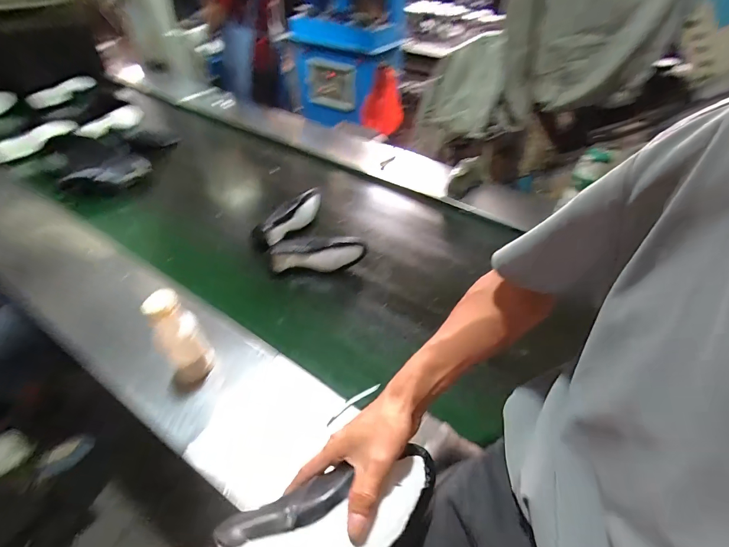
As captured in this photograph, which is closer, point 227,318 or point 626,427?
point 626,427

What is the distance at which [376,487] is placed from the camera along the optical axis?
0.331m

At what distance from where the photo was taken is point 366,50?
7.193 feet

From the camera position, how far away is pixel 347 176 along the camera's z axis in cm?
125.0

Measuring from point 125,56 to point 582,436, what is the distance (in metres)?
2.701

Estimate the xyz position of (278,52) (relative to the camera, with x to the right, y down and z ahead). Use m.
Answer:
(-0.564, -1.448, 2.303)

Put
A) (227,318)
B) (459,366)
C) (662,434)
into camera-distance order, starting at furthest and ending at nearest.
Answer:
(227,318) > (459,366) > (662,434)

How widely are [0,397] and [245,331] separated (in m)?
0.636

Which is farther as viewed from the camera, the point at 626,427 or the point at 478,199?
the point at 478,199

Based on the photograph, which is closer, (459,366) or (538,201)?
(459,366)

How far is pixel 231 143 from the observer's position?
1.562 meters

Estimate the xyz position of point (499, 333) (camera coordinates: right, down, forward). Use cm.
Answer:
(16.2, 7.2, 42.1)

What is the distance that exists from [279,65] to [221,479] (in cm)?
261.0

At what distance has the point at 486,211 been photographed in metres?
1.164

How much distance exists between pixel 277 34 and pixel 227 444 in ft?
8.090

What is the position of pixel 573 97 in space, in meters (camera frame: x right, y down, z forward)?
(0.763, -0.644, 1.283)

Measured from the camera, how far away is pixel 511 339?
1.402 ft

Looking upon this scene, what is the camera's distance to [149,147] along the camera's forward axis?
133.4 centimetres

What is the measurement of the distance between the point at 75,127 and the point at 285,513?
62.89 inches

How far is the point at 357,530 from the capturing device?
0.320m

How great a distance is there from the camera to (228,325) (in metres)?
0.750

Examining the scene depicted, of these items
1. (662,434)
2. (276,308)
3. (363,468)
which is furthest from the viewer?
(276,308)

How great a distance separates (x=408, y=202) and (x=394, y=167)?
25.7cm
